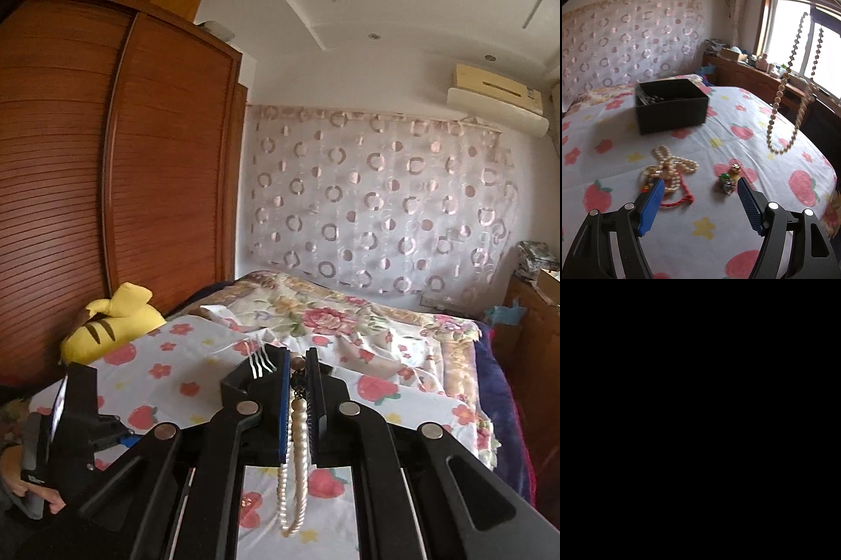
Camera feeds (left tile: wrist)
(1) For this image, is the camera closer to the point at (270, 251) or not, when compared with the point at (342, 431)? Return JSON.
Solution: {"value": false}
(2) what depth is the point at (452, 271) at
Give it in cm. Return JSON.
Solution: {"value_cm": 173}
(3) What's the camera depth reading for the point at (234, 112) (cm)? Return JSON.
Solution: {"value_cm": 126}
